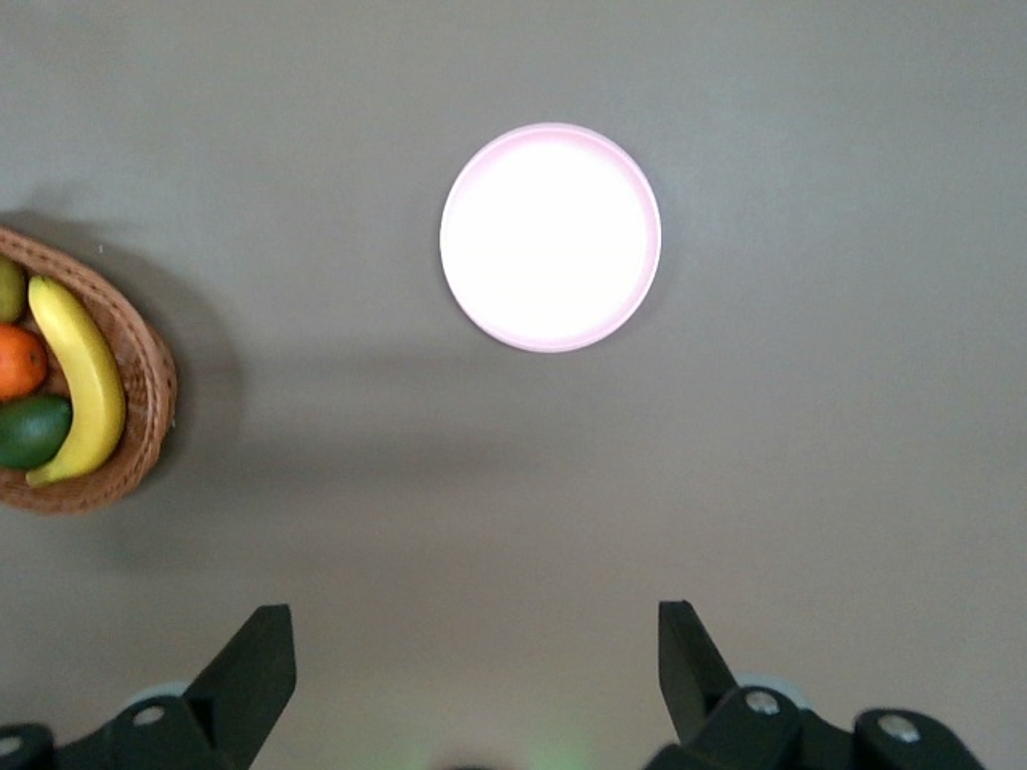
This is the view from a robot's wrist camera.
How much is the width of the pink plate? I need it in mm. Just the number. 197
